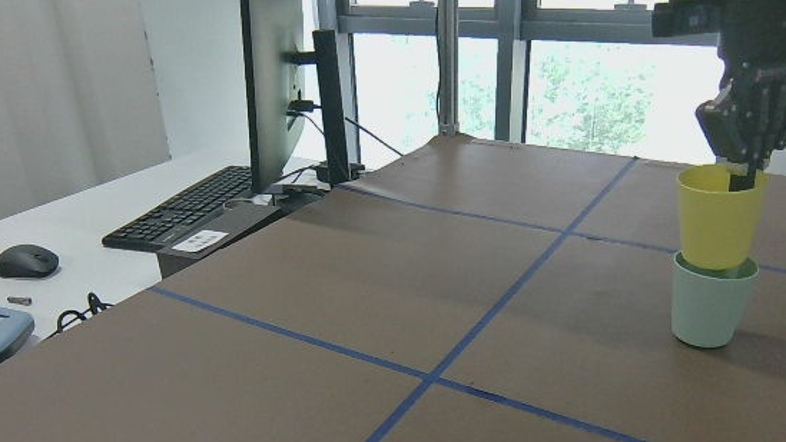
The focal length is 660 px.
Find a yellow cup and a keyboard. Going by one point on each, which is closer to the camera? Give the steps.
Yellow cup: pixel (717, 219), depth ≈ 60.7 cm
Keyboard: pixel (191, 209), depth ≈ 128.2 cm
Comparison: 60.7 < 128.2
Answer: yellow cup
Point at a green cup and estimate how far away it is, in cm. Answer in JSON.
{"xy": [709, 298], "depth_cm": 63.3}
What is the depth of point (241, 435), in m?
0.572
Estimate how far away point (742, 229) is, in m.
0.611
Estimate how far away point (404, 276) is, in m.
0.825
